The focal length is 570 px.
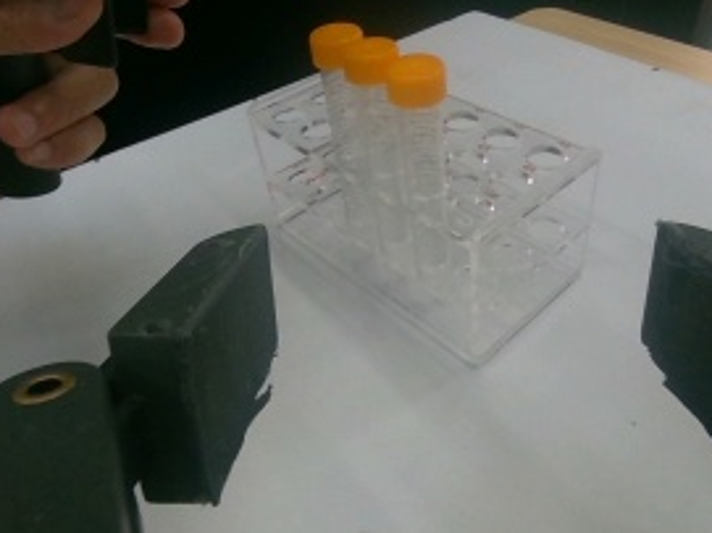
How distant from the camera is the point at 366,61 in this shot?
0.673 ft

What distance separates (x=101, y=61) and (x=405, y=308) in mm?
160

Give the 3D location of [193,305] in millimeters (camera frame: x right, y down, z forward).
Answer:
(-21, 5, 77)

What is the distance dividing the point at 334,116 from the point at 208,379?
183mm

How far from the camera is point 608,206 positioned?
31.2 centimetres

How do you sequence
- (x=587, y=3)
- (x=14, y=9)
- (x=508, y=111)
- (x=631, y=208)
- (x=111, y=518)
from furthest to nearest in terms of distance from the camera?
(x=587, y=3) > (x=508, y=111) > (x=631, y=208) > (x=14, y=9) > (x=111, y=518)

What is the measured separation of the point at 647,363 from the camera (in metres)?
0.233

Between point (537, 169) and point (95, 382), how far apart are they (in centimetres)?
19.7

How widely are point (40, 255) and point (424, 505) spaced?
266 mm

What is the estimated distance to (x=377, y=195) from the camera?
247mm

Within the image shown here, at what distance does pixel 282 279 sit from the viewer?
0.306m

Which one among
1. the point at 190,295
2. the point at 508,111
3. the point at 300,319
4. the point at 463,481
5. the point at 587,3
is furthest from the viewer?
the point at 587,3

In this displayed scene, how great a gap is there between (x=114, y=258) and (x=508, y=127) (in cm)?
22.9

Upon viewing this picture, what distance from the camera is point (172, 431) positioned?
75 mm

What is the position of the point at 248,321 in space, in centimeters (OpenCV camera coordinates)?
(-1.6, 0.9, 9.1)

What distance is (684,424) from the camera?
21.1cm

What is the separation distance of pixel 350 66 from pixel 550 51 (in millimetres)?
326

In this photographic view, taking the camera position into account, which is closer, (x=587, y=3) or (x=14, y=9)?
(x=14, y=9)

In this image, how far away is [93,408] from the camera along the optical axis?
66mm

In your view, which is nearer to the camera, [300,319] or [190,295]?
[190,295]

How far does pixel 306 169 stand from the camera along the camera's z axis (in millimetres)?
310

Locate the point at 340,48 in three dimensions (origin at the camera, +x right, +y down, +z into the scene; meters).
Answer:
(-0.005, -0.082, 0.218)

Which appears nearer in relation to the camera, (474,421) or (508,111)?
(474,421)
